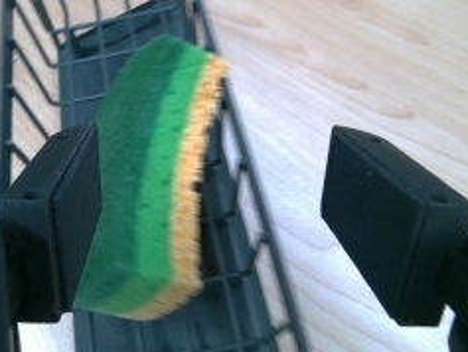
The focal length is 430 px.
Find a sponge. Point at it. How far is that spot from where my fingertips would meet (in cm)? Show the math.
Where the fingertips would meet: at (210, 167), depth ≈ 11.2 cm
Sponge: at (155, 176), depth ≈ 13.8 cm
Ahead = object depth - fingertip depth = 13.8 - 11.2 = 2.6 cm
Right of the fingertips ≈ -1.6 cm
Down from the fingertips ≈ 0.5 cm
Straight-line distance = √(ahead² + right² + down²) = √(2.6² + (-1.6)² + 0.5²) = 3.1 cm
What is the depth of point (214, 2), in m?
0.326
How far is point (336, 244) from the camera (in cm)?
23.0
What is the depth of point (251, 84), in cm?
28.6
